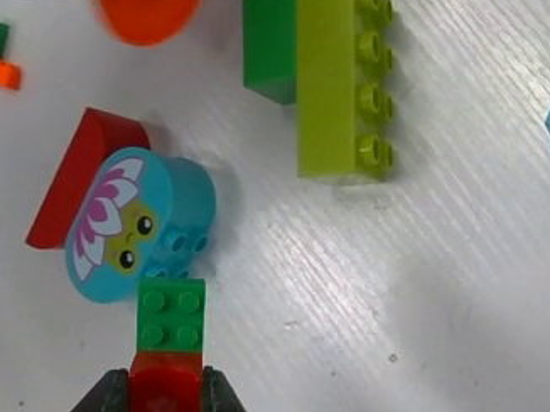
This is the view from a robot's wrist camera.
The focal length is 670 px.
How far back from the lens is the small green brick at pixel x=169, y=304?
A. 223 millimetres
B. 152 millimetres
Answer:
B
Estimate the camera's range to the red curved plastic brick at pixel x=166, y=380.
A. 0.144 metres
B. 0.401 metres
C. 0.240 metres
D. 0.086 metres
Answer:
A
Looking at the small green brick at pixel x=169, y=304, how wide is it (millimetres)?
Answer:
15 millimetres
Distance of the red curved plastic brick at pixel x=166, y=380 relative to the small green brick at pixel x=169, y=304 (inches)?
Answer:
0.7 inches
